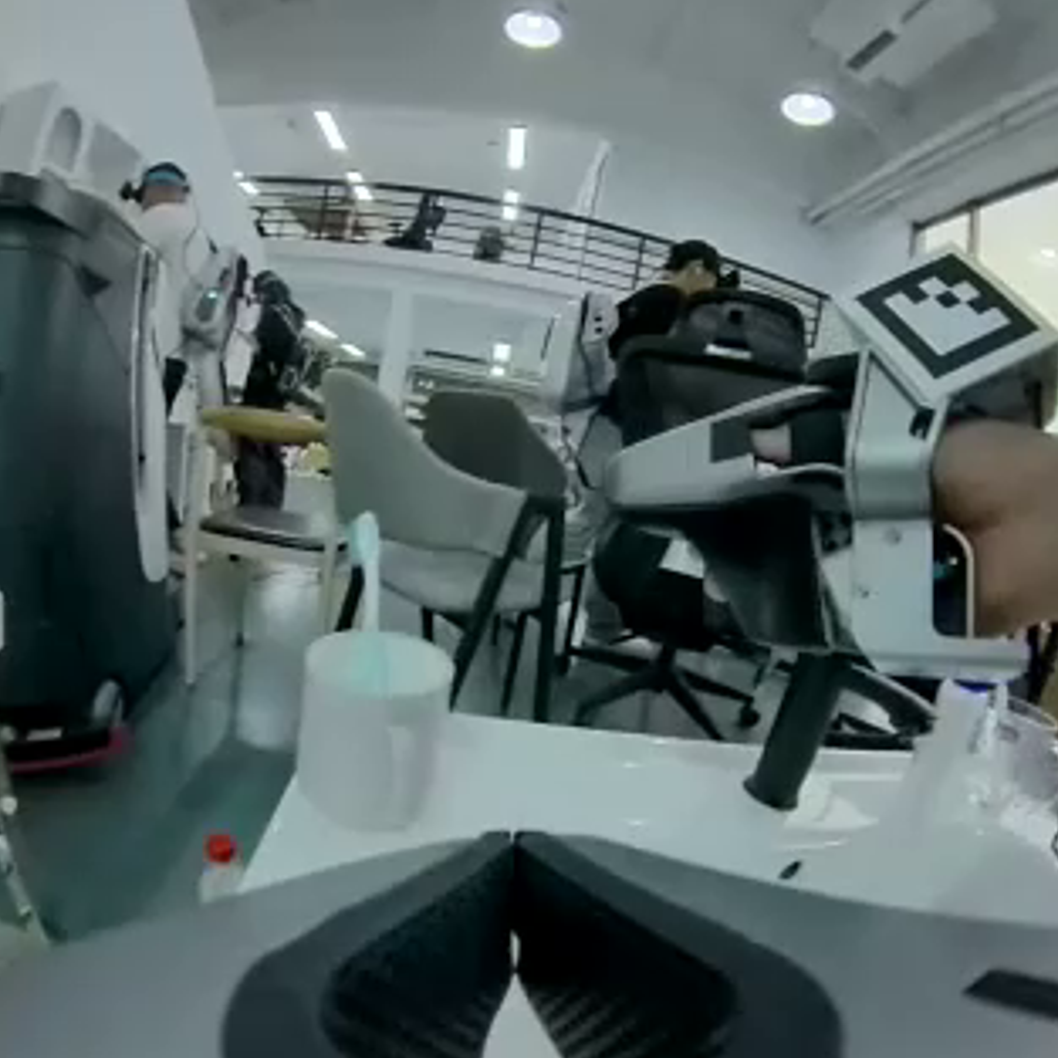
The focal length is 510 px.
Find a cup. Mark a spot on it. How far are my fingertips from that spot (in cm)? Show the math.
Where the fingertips would meet: pixel (536, 813), depth ≈ 11.0 cm
Cup: pixel (373, 721), depth ≈ 24.4 cm
Ahead = object depth - fingertip depth = 24.4 - 11.0 = 13.4 cm
Right of the fingertips ≈ -7.2 cm
Down from the fingertips ≈ 1.7 cm
Distance = √(ahead² + right² + down²) = √(13.4² + (-7.2)² + 1.7²) = 15.3 cm
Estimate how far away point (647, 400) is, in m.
1.142
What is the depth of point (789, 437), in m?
0.178
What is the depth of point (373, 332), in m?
5.665
